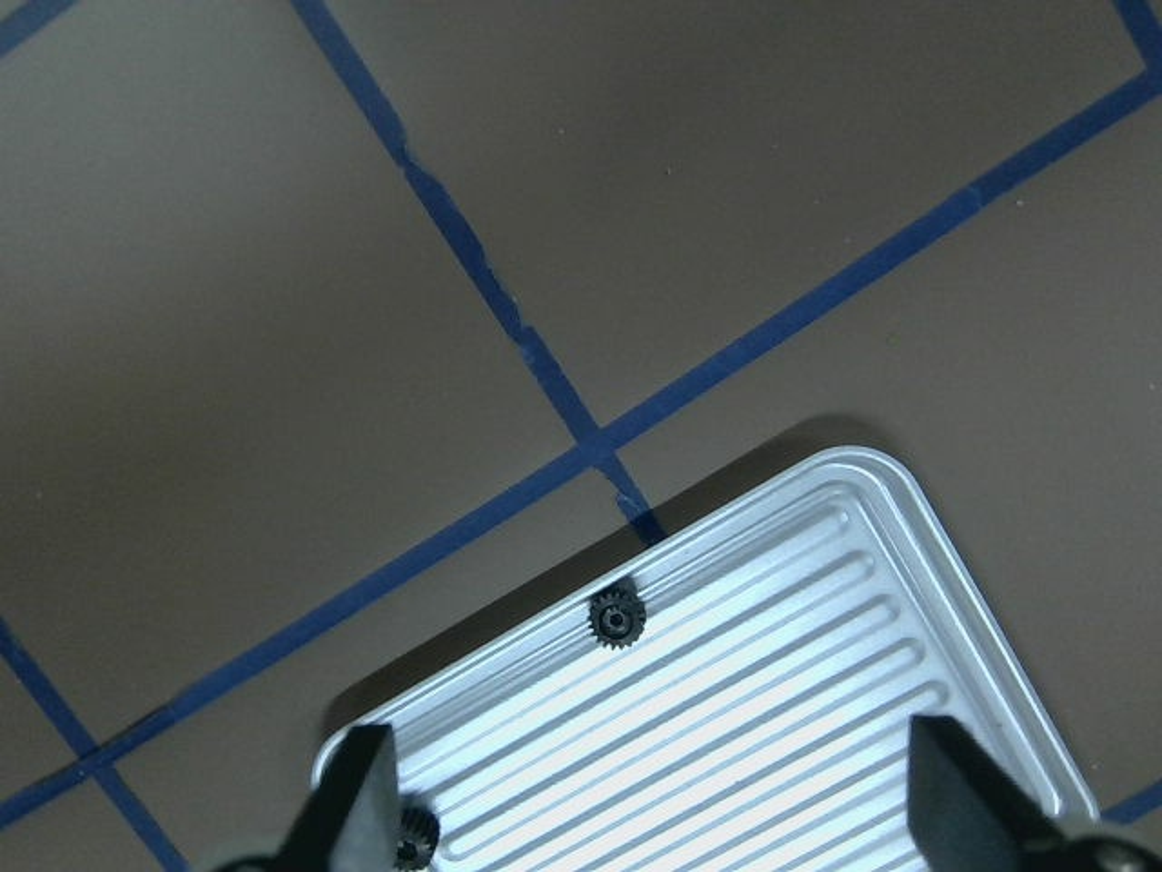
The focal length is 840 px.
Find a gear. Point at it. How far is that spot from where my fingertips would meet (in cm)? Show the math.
Where the fingertips would meet: at (646, 740), depth ≈ 16.0 cm
Gear: at (614, 609), depth ≈ 31.8 cm
Forward = object depth − fingertip depth = 31.8 − 16.0 = 15.8 cm
Right of the fingertips ≈ -0.1 cm
Down from the fingertips ≈ 0.8 cm
Total distance = √(forward² + right² + down²) = √(15.8² + (-0.1)² + 0.8²) = 15.8 cm
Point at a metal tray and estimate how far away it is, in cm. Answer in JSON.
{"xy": [817, 609], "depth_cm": 32.3}
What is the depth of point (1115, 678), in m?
0.326
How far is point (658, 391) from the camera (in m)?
0.315
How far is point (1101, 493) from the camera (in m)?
0.316
